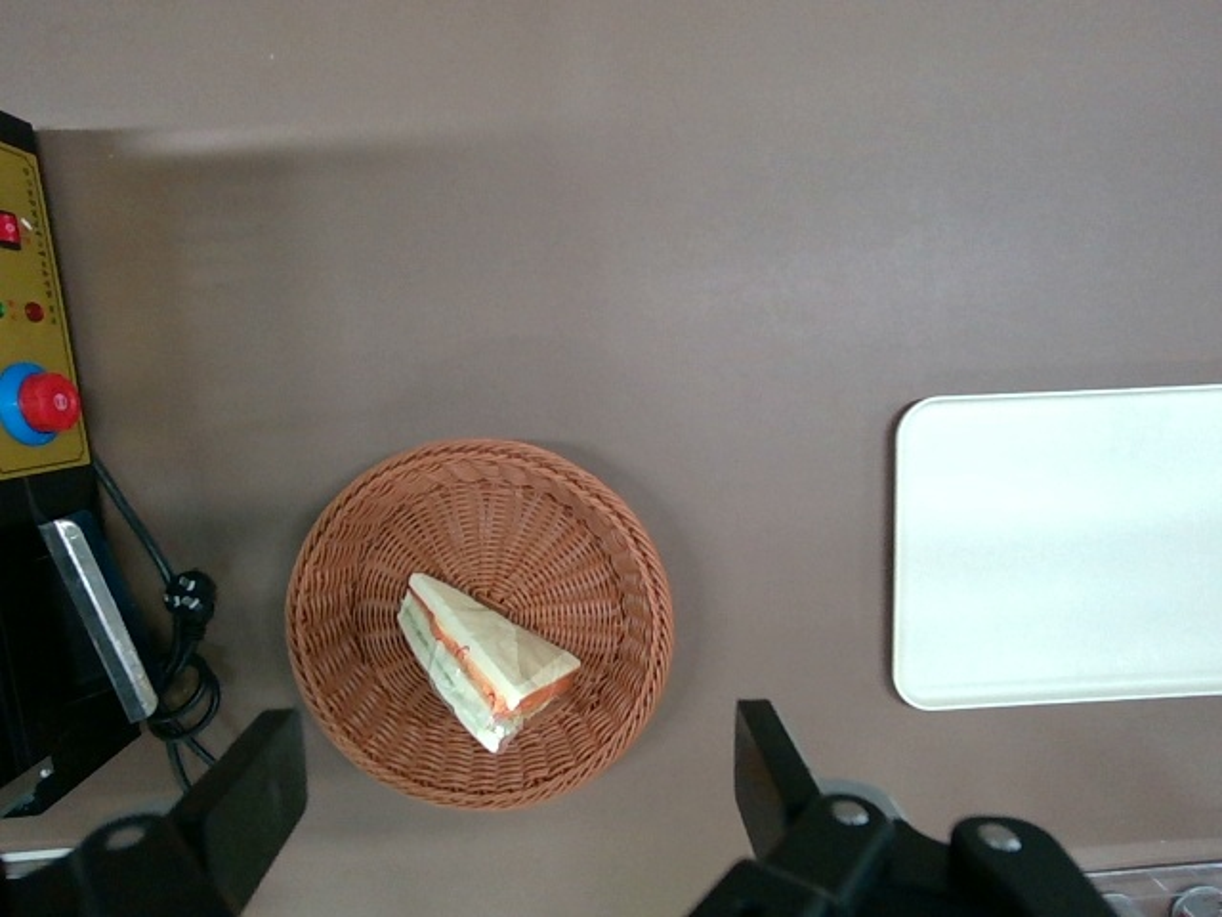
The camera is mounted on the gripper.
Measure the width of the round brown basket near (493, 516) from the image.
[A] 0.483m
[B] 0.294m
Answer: B
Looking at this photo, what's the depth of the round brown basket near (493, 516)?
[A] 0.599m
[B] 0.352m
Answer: A
